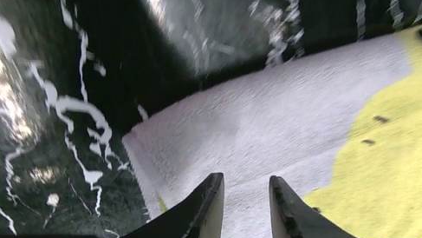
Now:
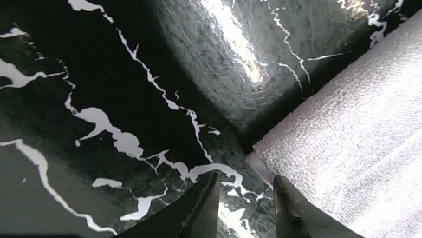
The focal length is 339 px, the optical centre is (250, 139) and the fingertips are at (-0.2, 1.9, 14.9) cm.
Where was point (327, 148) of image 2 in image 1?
[201, 147]
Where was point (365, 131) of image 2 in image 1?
[238, 146]
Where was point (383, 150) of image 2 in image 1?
[250, 174]
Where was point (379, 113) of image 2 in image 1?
[255, 134]
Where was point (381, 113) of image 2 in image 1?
[257, 134]
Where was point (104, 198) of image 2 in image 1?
out of view
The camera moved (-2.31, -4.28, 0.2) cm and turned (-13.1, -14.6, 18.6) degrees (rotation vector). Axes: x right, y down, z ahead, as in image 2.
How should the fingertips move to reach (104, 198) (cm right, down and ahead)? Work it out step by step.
Match in image 1: out of view, so can't triangulate
Depth by eye ~ 13.8 cm
Right of the camera = (x - centre x) * depth / focal length = (104 - 250) * 13.8 / 339 = -5.9 cm
Down from the camera = (y - centre y) * depth / focal length = (198 - 139) * 13.8 / 339 = 2.4 cm
Offset = (right, down, depth) - fingertips = (-5.9, 2.4, 13.8) - (-0.2, 1.9, 14.9) = (-5.7, 0.5, -1.1) cm
Between the fingers? no
